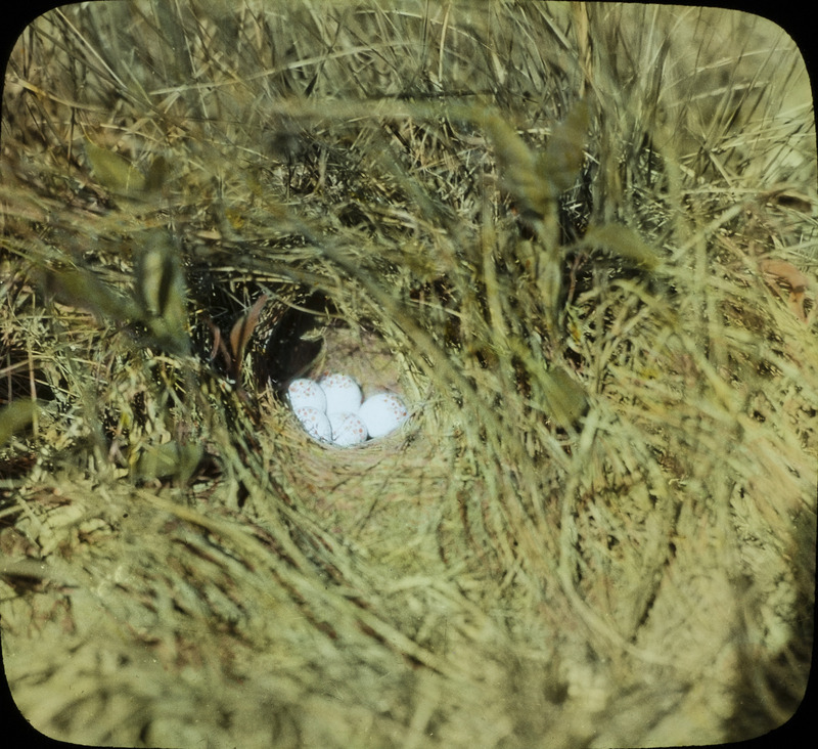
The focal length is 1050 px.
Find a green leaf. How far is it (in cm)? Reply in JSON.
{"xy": [163, 291], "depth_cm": 38.5}
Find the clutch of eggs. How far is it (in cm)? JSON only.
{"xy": [344, 410], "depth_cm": 46.0}
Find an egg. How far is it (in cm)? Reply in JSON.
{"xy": [382, 413], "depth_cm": 45.8}
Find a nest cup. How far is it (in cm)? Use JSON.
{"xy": [326, 351], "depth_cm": 47.8}
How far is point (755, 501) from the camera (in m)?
0.37
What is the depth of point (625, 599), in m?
0.37
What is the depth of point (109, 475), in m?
0.39
